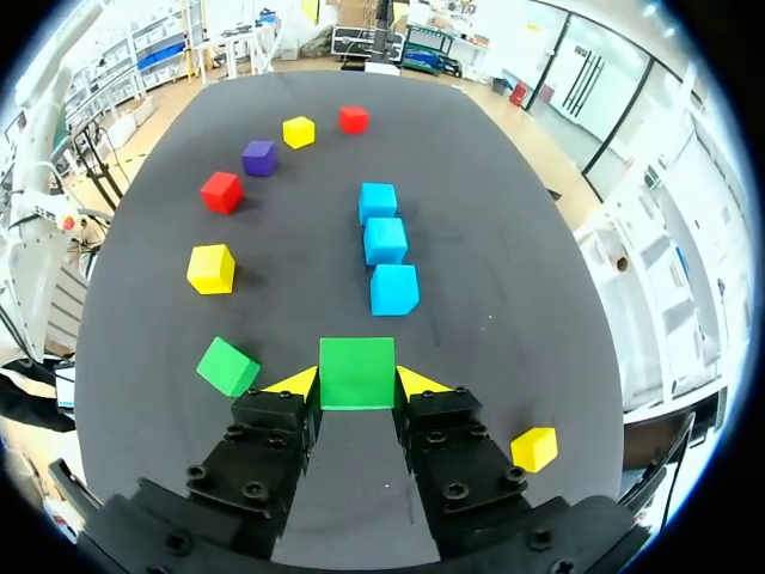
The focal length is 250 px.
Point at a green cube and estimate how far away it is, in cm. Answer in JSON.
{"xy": [356, 372], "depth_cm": 9.4}
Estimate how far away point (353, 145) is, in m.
0.303
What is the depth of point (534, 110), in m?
2.833
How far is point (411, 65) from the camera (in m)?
2.673
